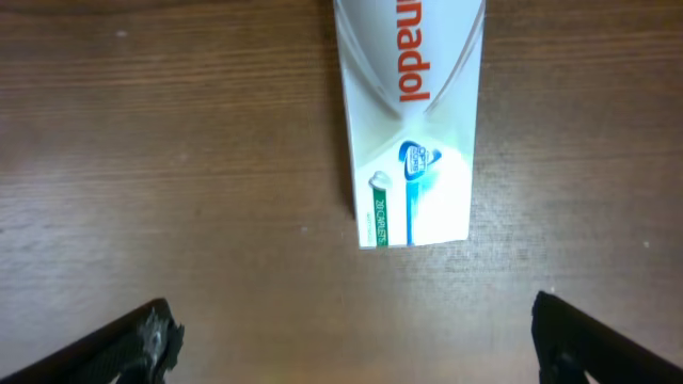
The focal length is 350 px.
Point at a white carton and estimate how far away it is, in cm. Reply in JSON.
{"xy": [409, 41], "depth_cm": 12.3}
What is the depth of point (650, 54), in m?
0.152
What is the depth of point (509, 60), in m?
0.151
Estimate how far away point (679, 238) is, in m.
0.196
